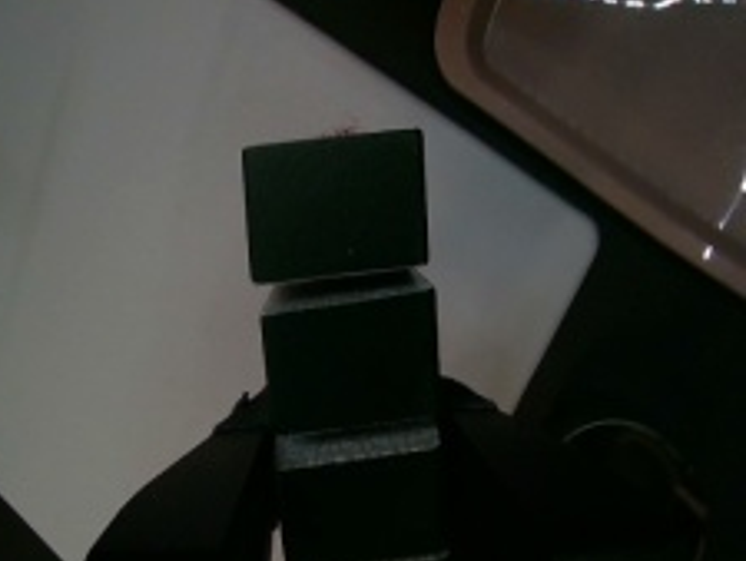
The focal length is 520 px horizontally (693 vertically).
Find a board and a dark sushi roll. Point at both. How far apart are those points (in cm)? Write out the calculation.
Board: pixel (130, 217), depth ~ 28.1 cm
Dark sushi roll: pixel (343, 217), depth ~ 10.1 cm
Gap across the image ~ 11.4 cm
Depth gap = 28.1 - 10.1 = 18.0 cm
Distance = sqrt(gap across the image**2 + depth gap**2) = sqrt(11.4**2 + 18.0**2) = 21.3 cm
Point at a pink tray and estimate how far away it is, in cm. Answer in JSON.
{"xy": [611, 51], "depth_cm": 19.4}
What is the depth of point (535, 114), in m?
0.203
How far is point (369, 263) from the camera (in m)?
0.102
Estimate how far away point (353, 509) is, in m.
0.102
